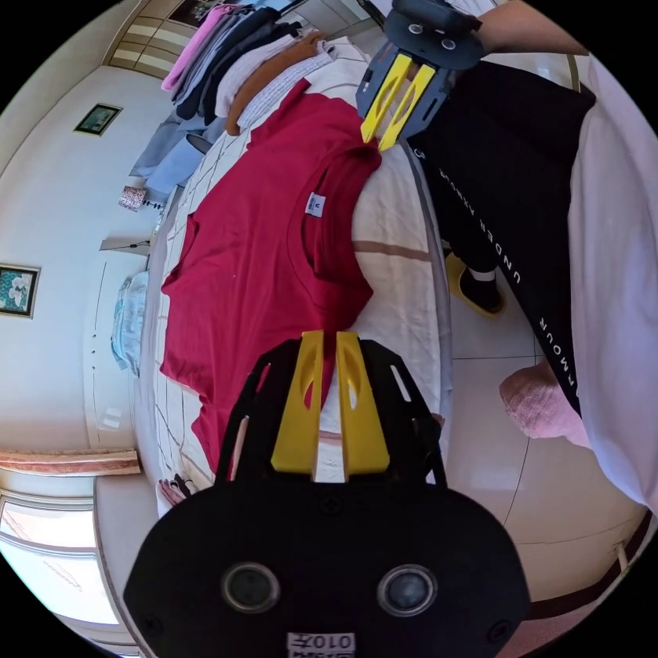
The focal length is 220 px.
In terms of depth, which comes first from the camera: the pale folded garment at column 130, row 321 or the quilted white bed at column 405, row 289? The quilted white bed.
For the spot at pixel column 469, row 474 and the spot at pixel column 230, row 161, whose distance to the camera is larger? The spot at pixel column 469, row 474.
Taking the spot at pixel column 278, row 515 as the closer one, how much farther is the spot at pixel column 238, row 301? About 9.6 in.
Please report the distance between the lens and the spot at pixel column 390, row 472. About 2.4 in.
